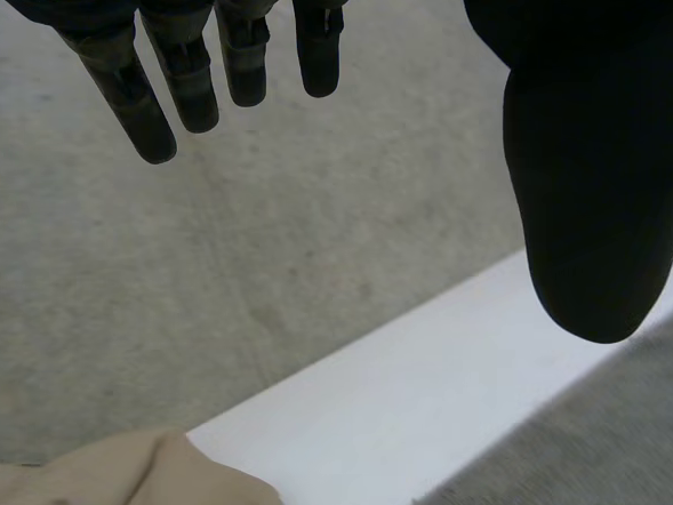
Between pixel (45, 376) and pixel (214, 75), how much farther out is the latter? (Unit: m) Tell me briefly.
Estimated 0.112 metres.

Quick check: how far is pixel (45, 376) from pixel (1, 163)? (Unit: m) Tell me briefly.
It comes to 0.271 metres.

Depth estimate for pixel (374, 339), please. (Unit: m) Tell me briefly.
0.732 metres, roughly.

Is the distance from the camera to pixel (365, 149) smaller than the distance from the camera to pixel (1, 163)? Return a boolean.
false

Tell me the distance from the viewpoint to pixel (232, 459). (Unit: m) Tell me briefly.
Its depth is about 0.500 metres.

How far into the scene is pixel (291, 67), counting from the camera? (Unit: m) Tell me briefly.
I'd estimate 0.732 metres.

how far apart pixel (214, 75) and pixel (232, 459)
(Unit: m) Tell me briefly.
It's about 0.531 metres.

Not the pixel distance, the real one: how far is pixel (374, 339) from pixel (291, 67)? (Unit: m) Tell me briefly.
I'd say 0.463 metres.

